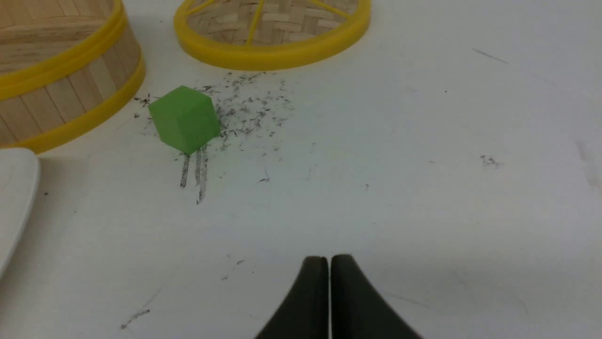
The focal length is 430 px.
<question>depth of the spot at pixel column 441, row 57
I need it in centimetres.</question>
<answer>Approximately 40.3 cm.</answer>
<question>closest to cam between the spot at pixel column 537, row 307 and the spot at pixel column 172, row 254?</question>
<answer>It's the spot at pixel column 537, row 307.</answer>
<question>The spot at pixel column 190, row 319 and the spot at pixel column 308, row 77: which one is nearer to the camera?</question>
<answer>The closer one is the spot at pixel column 190, row 319.</answer>
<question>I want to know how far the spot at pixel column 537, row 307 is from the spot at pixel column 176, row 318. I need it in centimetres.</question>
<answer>About 18.6 cm apart.</answer>
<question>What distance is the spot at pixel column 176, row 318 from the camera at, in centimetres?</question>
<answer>I'd say 22.7 cm.</answer>
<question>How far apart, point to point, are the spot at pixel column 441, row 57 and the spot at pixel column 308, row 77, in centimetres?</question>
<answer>Best guess: 12.7 cm.</answer>
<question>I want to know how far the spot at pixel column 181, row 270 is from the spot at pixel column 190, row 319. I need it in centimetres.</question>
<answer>They're about 3.4 cm apart.</answer>
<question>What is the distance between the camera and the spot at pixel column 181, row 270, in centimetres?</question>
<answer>The camera is 24.9 cm from the spot at pixel column 181, row 270.</answer>
